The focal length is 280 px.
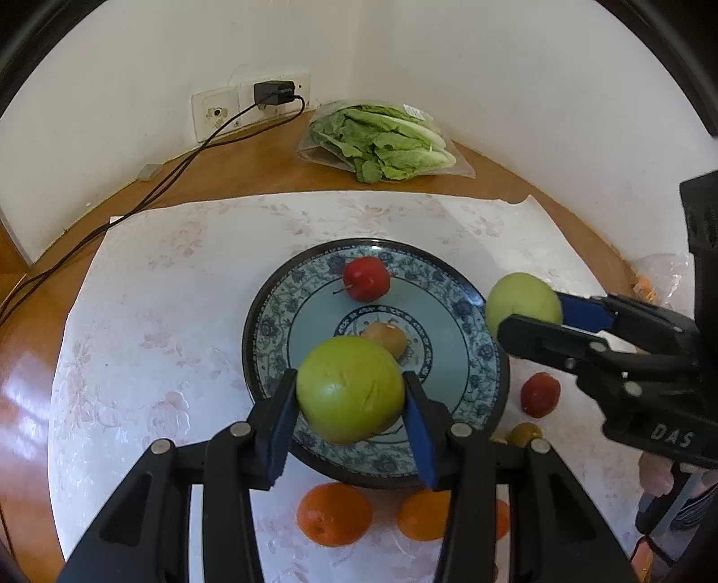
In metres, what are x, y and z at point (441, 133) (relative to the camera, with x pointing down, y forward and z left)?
(-0.264, 0.341, -0.143)

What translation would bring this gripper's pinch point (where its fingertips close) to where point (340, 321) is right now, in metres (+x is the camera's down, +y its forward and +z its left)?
(-0.025, 0.053, 0.005)

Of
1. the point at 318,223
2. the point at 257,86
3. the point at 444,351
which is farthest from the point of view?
the point at 257,86

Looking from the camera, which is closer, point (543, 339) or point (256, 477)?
point (256, 477)

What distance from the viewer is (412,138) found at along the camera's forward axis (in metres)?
0.311

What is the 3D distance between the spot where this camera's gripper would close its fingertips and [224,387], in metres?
0.078

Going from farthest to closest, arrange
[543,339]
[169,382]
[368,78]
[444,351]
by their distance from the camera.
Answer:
[368,78] > [444,351] > [169,382] > [543,339]

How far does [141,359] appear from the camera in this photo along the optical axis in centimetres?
14.8

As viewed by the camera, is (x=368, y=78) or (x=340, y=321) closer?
(x=340, y=321)

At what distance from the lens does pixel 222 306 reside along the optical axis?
0.183 meters

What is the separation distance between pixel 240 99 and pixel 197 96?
0.084m

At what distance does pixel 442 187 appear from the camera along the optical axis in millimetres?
338

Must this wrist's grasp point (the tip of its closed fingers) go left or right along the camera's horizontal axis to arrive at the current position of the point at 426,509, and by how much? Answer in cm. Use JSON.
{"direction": "right", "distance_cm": 3.8}

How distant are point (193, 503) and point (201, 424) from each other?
1.98 inches

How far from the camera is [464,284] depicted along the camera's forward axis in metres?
0.202

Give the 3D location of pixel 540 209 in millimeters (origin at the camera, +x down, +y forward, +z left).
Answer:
(-151, 330, -299)

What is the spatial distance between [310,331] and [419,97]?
588 millimetres

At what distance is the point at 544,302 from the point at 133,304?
10.71 inches

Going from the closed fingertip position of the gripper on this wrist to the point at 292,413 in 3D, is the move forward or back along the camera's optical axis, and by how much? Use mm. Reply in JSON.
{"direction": "back", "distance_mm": 34}

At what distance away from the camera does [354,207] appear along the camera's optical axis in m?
0.274

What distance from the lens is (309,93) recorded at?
0.452m

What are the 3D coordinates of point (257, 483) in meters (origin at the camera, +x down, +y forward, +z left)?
(0.051, 0.065, 0.026)

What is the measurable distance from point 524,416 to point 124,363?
29.1 cm

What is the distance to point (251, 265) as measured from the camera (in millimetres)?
209

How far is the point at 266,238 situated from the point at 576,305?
9.44 inches

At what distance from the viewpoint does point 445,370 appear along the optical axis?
173 mm
